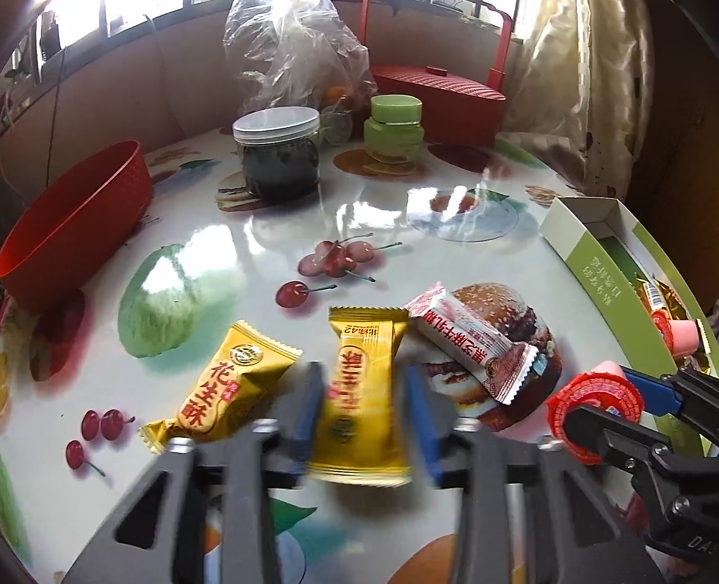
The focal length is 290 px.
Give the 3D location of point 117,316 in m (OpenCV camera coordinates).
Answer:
(-0.158, 0.015, 0.136)

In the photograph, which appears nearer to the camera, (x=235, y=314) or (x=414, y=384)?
(x=414, y=384)

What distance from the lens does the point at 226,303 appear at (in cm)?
14.9

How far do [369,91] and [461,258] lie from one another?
0.773 ft

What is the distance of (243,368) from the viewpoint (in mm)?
110

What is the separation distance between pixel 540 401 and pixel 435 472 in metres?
0.094

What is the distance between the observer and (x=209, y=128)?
1.112 feet

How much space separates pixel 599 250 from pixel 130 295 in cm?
32.5

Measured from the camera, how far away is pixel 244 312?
0.146 m

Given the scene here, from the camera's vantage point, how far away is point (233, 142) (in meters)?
0.295

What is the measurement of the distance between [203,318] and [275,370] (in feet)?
0.198

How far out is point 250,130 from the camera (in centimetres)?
17.2

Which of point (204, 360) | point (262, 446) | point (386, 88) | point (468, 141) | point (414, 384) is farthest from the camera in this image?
point (468, 141)

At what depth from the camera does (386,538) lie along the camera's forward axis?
0.082 m

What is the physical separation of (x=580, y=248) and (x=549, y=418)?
13.7 centimetres

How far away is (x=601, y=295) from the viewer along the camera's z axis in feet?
0.503

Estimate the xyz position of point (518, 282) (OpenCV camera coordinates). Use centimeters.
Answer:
(10.7, -0.7, 17.1)

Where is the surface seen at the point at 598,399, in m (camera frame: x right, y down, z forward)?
(0.095, 0.042, 0.078)

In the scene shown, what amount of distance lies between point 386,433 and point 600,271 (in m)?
0.185

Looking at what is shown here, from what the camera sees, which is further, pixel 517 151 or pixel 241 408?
pixel 517 151

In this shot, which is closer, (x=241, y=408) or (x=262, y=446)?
(x=262, y=446)

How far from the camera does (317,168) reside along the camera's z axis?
0.230 meters

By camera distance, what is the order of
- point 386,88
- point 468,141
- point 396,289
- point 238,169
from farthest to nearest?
point 468,141 → point 386,88 → point 238,169 → point 396,289
